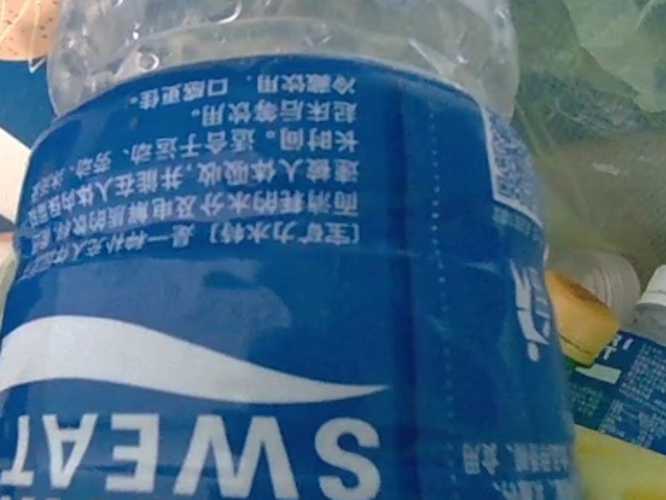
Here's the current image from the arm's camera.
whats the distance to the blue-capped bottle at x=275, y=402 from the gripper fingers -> 4.4 centimetres
